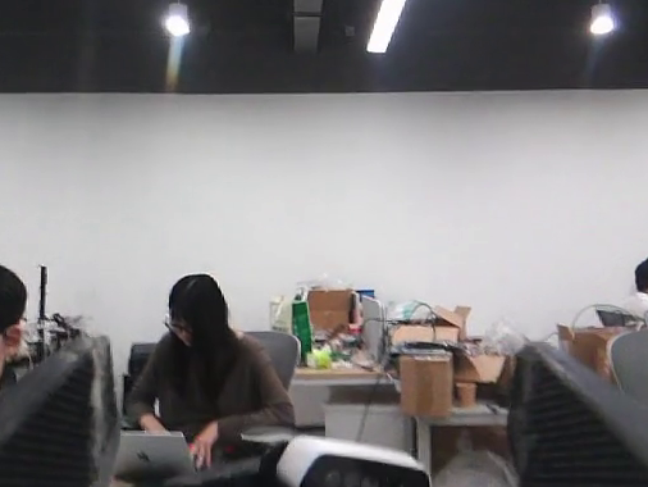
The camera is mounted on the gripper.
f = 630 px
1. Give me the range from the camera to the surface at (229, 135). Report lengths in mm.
Around 3629 millimetres.
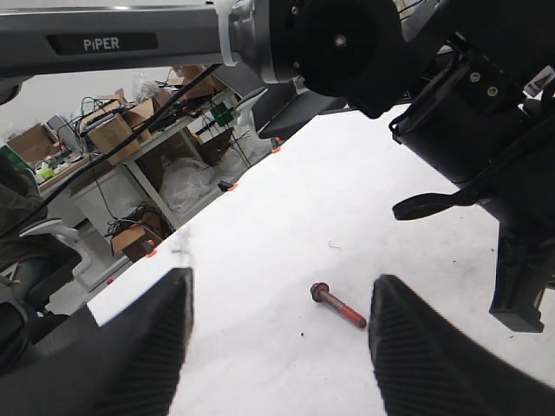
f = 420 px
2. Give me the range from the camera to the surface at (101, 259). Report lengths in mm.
Around 3137 millimetres.
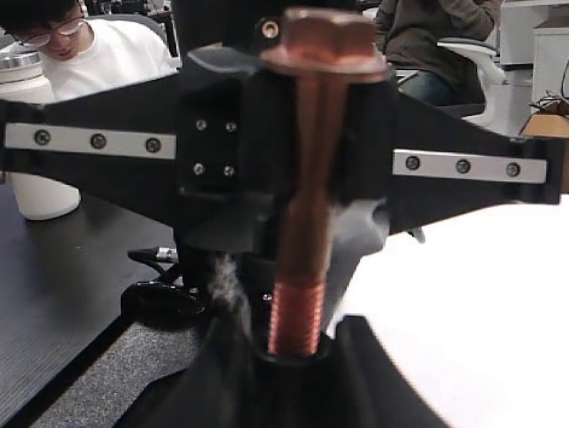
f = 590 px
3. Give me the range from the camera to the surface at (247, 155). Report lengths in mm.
Around 92 millimetres.
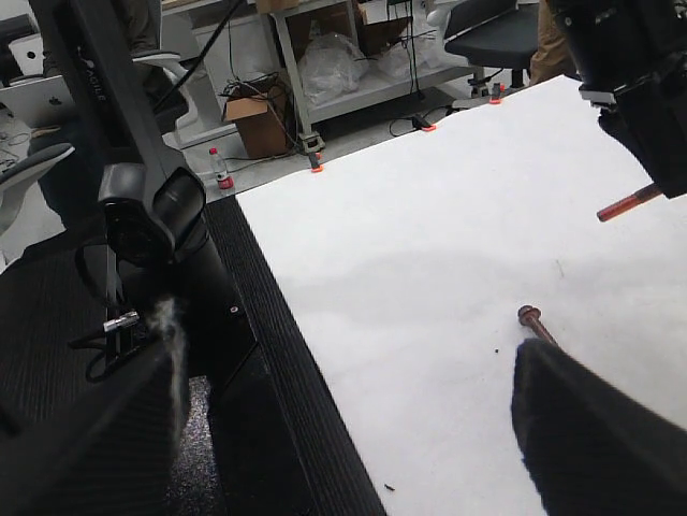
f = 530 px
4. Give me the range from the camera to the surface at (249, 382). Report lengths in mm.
Around 485 millimetres.
